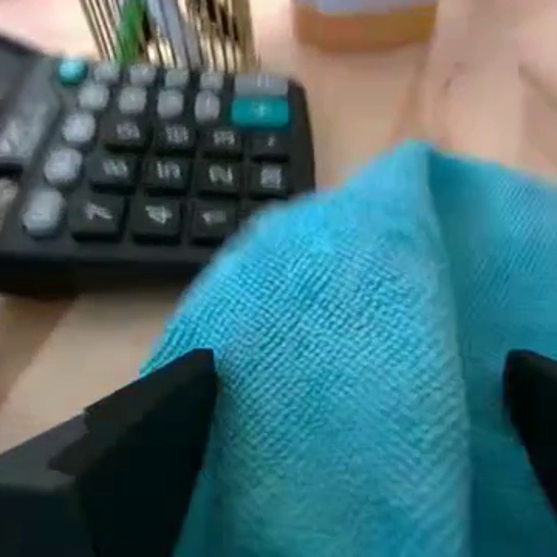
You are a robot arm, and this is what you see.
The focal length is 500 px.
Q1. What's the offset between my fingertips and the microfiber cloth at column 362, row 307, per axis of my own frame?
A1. 0.1 cm left / 1.5 cm up / 0.1 cm back

